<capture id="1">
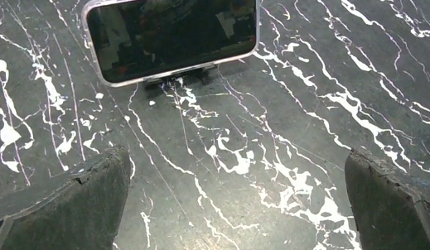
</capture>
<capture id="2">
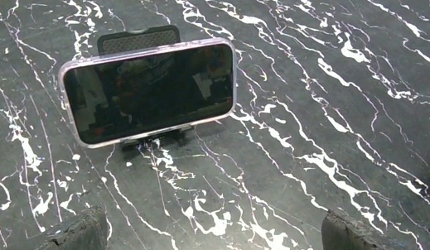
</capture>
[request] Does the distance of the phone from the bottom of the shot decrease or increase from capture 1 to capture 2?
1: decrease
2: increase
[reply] 1
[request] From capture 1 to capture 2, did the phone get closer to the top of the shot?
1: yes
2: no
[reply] 2
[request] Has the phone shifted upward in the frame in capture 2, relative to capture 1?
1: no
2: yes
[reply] 1
